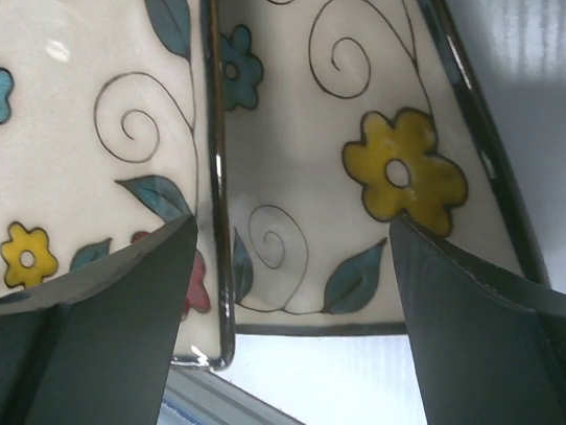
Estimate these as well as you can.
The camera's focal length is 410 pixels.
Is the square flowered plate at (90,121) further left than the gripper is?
yep
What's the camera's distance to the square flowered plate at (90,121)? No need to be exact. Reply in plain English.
The distance from the camera to the square flowered plate at (90,121) is 17 centimeters.
